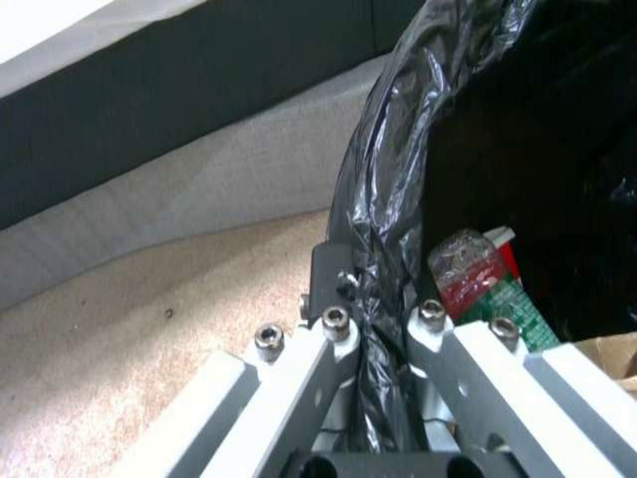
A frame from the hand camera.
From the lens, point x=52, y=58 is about 34 cm away.
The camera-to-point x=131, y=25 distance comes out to 35 cm.
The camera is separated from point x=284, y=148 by 53 cm.
